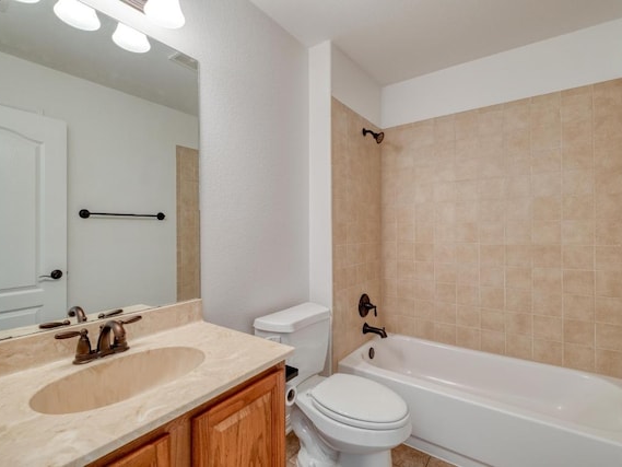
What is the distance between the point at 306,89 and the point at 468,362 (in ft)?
7.22

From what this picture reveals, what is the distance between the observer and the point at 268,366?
931 millimetres

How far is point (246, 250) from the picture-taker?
1582 mm

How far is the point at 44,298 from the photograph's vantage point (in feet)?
3.22

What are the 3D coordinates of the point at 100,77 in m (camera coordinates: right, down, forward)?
(-0.76, -0.56, 1.10)

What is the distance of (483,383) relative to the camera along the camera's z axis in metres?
2.07

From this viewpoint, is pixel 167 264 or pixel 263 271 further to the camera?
pixel 263 271

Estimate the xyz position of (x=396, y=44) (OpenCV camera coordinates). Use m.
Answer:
(0.56, -1.25, 1.99)

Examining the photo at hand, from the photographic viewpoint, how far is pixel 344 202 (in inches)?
81.3

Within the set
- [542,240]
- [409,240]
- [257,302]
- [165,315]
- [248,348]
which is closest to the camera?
[248,348]

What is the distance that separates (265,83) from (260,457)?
1704 millimetres

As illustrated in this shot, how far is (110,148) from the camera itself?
112 cm

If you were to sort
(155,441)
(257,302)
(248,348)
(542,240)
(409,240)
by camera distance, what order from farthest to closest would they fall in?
(409,240), (542,240), (257,302), (248,348), (155,441)

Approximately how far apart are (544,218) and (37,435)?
8.20 ft

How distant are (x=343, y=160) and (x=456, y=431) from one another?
5.61 feet

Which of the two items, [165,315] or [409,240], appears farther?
[409,240]

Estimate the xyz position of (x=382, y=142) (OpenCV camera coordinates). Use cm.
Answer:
(61, -78, 259)

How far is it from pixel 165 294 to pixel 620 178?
99.3 inches

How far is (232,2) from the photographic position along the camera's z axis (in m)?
1.50

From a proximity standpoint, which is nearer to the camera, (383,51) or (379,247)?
(383,51)

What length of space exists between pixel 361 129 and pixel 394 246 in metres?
0.98

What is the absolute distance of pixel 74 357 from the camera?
974 millimetres

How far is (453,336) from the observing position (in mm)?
2257
